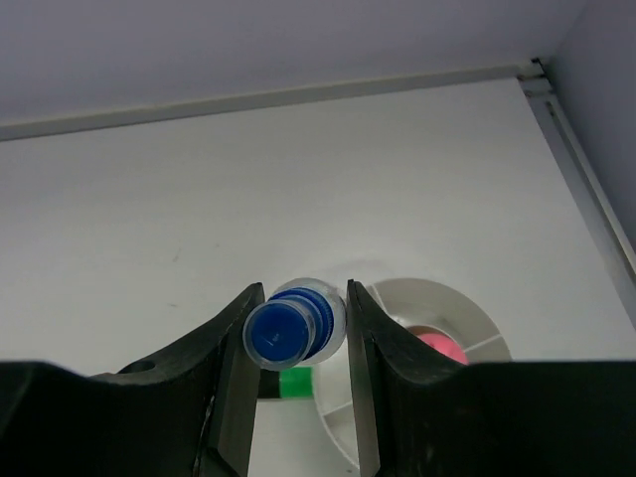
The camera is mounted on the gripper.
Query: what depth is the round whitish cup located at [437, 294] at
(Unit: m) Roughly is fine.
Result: 0.32 m from the camera.
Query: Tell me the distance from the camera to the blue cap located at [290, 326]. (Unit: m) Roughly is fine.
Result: Looks like 0.10 m.
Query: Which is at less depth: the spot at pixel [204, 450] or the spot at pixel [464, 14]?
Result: Pretty sure it's the spot at pixel [204, 450].
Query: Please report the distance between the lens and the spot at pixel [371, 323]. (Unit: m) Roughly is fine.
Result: 0.10 m.
